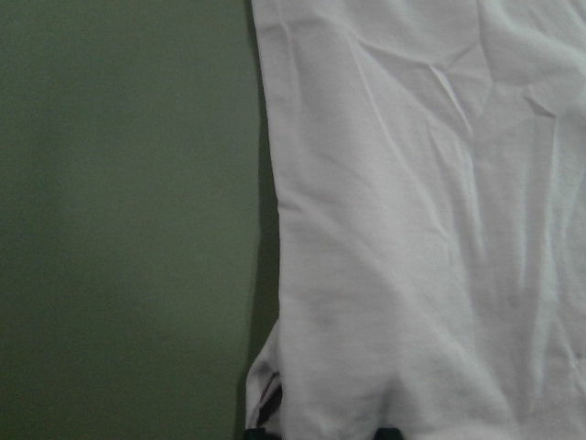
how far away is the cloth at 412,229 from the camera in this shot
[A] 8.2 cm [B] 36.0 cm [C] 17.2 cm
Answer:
[C]
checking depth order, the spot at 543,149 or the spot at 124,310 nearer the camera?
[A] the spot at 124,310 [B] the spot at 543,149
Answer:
[A]
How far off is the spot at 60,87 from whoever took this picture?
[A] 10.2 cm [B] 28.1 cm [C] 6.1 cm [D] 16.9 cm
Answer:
[D]
